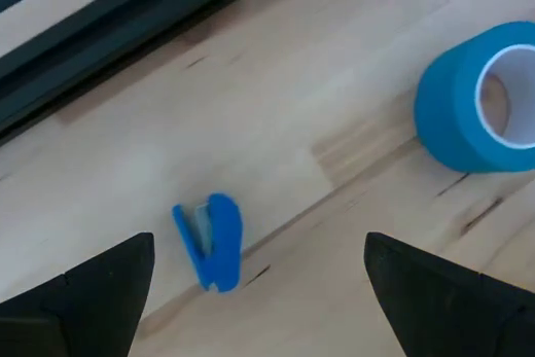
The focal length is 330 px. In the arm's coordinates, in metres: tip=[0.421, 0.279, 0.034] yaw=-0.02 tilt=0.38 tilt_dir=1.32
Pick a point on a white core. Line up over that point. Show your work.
White core: pixel (496, 99)
Where the gripper would land: (247, 233)
Error right in the picture ≈ 0.122 m
Error up in the picture ≈ 0.061 m
Picture right, in the arm's axes = (cos(yaw), sin(yaw)) = (cos(-0.02), sin(-0.02)) = (1.000, -0.020)
Picture up, in the arm's axes = (-sin(yaw), cos(yaw)) = (0.020, 1.000)
Move = error right * picture right + error up * picture up = 0.122 * (1.000, -0.020) + 0.061 * (0.020, 1.000) = (0.123, 0.059) m
Target = tip + move = (0.421, 0.279) + (0.123, 0.059) = (0.544, 0.338) m
Distance to move = sqrt(0.123^2 + 0.059^2) = 0.136 m
Lined up before moving (within 0.02 m)? 0.136 >= 0.02, so no
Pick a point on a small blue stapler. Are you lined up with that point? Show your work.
Small blue stapler: pixel (214, 242)
Where the gripper would land: (247, 233)
Error right in the picture ≈ -0.015 m
Error up in the picture ≈ -0.001 m
Picture right, in the arm's axes = (cos(yaw), sin(yaw)) = (cos(-0.02), sin(-0.02)) = (1.000, -0.020)
Picture up, in the arm's axes = (-sin(yaw), cos(yaw)) = (0.020, 1.000)
Move = error right * picture right + error up * picture up = -0.015 * (1.000, -0.020) + (-0.001) * (0.020, 1.000) = (-0.015, -0.001) m
Target = tip + move = (0.421, 0.279) + (-0.015, -0.001) = (0.406, 0.278) m
Distance to move = sqrt((-0.015)^2 + (-0.001)^2) = 0.015 m
Lined up (within 0.02 m)? 0.015 < 0.02, so yes
